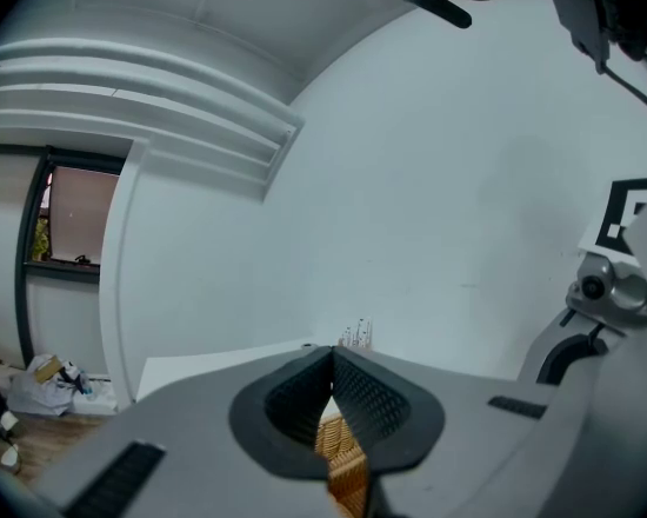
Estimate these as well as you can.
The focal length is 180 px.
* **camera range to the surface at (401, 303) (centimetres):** 47.0
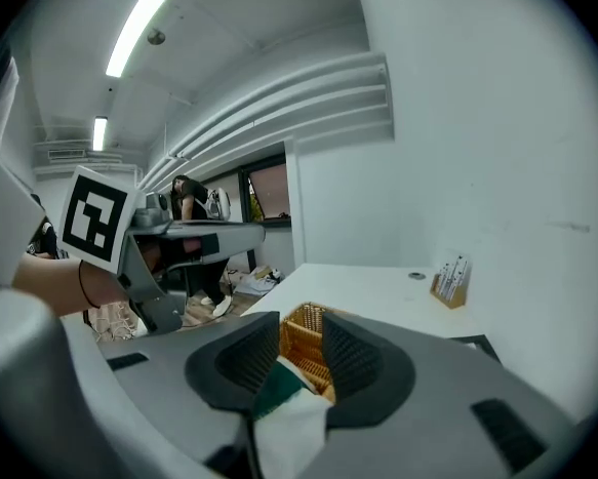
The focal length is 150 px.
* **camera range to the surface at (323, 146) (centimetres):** 131.8
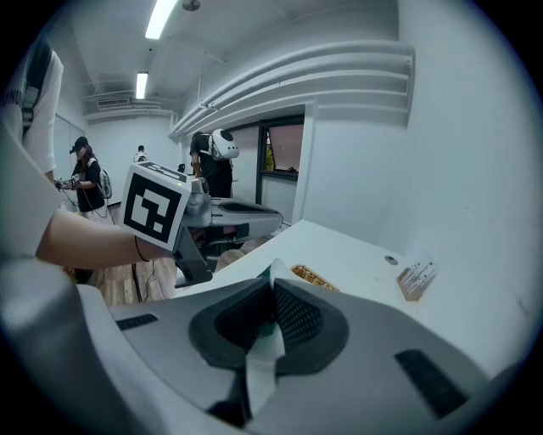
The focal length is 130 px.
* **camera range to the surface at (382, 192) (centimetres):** 100.1
